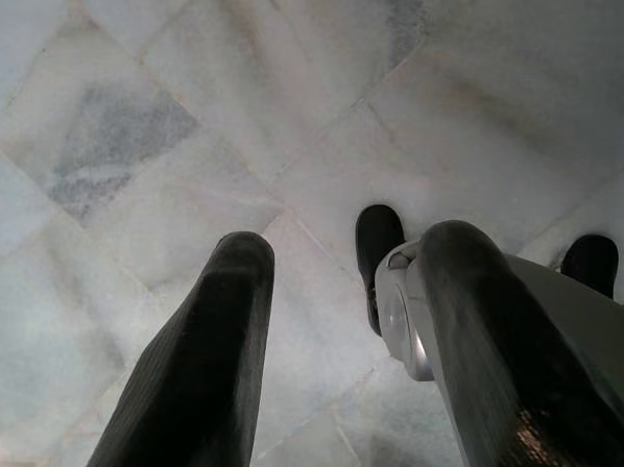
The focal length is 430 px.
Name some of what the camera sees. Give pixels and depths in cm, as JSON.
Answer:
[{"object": "floor", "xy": [243, 105], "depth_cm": 62.7}]

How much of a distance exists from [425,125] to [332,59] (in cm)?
16.6

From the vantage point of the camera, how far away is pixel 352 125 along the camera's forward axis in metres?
0.624

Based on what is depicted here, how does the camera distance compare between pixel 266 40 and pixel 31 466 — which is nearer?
pixel 266 40

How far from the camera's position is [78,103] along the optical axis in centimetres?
64.9

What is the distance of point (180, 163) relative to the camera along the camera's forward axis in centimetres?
64.2

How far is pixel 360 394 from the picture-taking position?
0.655 metres

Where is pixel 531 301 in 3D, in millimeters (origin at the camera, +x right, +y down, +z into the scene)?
(38, 12, 72)

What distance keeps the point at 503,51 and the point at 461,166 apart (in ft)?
0.573

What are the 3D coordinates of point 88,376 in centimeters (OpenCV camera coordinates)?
(-36.3, 23.3, 69.5)

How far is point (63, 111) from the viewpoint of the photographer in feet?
2.139

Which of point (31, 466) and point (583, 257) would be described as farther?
point (31, 466)

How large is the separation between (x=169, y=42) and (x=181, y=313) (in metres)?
0.665

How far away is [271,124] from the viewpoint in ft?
2.055

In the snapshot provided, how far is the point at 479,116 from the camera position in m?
0.616

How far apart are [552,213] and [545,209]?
12 millimetres

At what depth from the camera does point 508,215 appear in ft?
2.015

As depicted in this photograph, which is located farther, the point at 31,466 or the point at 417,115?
the point at 31,466
